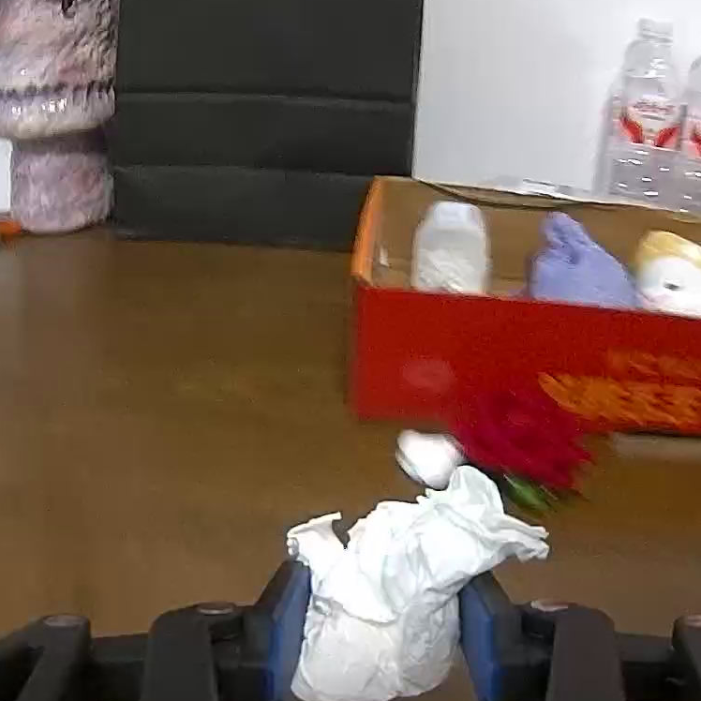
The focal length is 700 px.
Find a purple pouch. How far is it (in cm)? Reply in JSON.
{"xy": [573, 268], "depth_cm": 43.0}
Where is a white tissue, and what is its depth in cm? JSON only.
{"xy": [385, 616], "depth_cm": 13.4}
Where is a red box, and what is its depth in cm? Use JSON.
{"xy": [624, 370], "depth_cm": 31.4}
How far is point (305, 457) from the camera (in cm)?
30.9
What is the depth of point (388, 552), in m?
0.138
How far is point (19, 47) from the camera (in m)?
0.482
